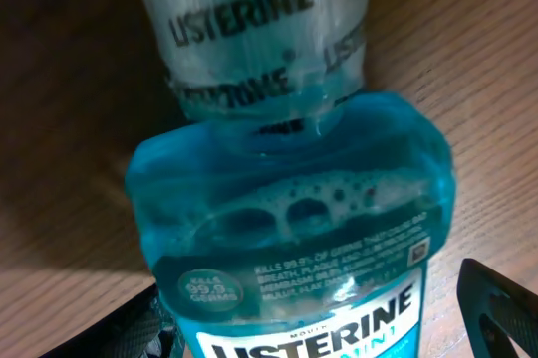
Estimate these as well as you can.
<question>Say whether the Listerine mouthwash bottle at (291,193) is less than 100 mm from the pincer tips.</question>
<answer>yes</answer>
